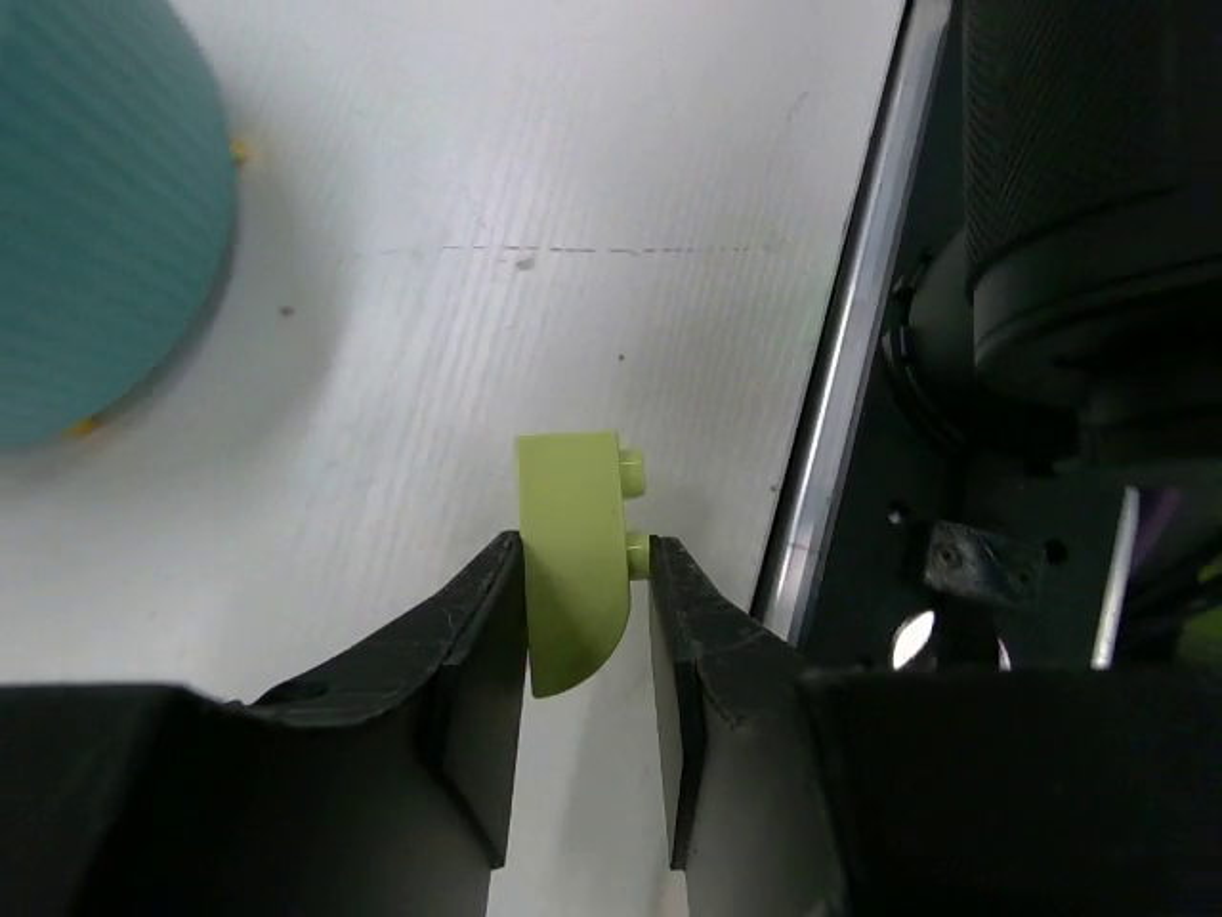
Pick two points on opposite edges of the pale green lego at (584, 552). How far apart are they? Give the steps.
True span ≈ 4.6 cm
Opposite edges: (578, 432), (592, 674)
Apparent span = √((592 - 578)² + (674 - 432)²) = 242 px
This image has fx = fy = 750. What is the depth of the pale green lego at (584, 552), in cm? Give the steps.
Distance = focal length × true span / apparent span = 750 × 4.6 / 242 = 14.3 cm
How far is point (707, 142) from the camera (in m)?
0.21
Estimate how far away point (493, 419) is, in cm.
20.4
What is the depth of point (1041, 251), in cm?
8.3
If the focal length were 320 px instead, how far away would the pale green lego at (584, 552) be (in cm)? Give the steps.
Distance = focal length × true span / apparent span = 320 × 4.6 / 242 = 6.1 cm
